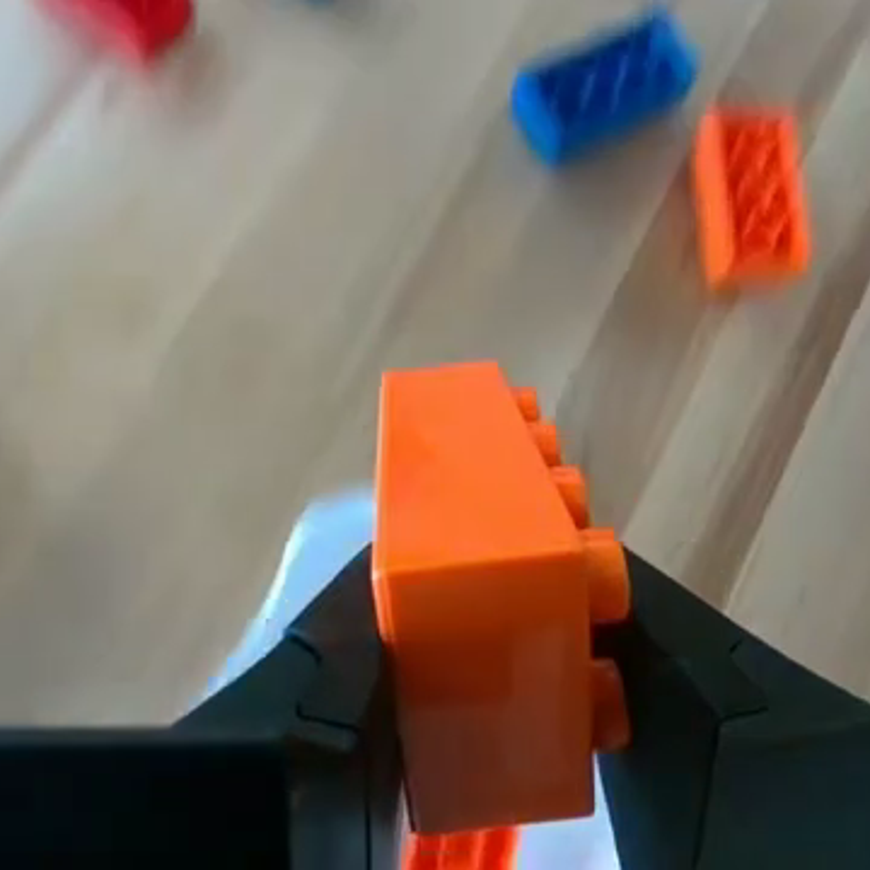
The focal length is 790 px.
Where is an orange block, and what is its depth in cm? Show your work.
Position in the image: (479, 593)
Edge pixels: (377, 608), (627, 579)
Size in pixels = sqrt((627 - 377)^2 + (608 - 579)^2) = 252 px
True size: about 2.5 cm
Distance = focal length * true size / size in pixels = 790 * 2.5 / 252 = 7.8 cm
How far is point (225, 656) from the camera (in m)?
0.267
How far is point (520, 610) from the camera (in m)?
0.075
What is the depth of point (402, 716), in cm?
7.7
